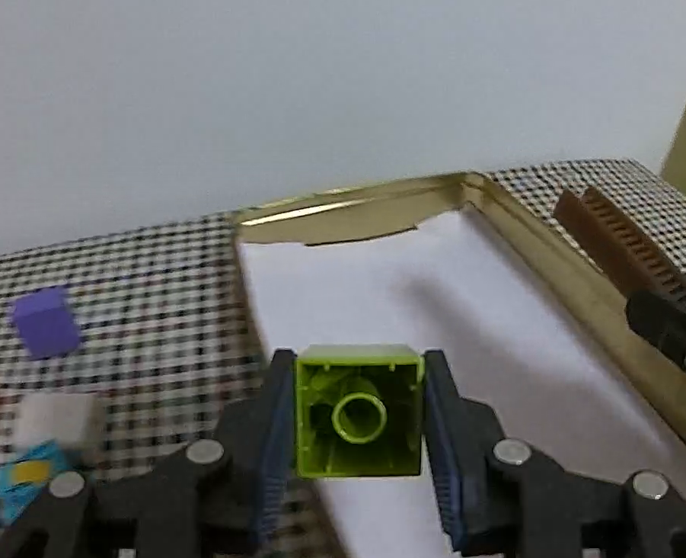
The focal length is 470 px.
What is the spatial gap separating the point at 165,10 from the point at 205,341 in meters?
0.249

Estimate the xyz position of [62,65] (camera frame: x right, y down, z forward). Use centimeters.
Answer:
(-22.8, -16.6, 29.9)

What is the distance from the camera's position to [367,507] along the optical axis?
21.7 centimetres

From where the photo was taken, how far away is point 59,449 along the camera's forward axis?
0.627ft

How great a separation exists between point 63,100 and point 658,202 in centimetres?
62.6

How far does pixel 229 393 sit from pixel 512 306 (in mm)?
195

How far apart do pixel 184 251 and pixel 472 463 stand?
33.3 centimetres

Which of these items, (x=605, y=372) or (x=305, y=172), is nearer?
(x=605, y=372)

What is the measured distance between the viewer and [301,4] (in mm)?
325

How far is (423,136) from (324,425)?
0.371m

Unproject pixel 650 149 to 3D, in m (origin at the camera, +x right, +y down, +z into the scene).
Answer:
(0.434, -0.173, 0.539)

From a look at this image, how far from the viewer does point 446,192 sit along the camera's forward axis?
1.261ft

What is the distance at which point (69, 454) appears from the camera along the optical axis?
0.642 ft

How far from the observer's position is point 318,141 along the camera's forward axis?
0.413m

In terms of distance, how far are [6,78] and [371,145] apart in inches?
13.42

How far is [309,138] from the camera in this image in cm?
40.8

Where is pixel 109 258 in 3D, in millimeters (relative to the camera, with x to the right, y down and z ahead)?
(-199, -14, 365)

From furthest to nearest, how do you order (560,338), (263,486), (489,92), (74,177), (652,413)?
(489,92) → (74,177) → (560,338) → (652,413) → (263,486)

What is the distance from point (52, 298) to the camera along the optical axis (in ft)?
0.853

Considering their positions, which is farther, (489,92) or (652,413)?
(489,92)

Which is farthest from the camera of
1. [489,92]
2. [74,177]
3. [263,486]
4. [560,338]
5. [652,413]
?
[489,92]

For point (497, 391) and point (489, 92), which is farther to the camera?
point (489, 92)

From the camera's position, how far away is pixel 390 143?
43.5 cm
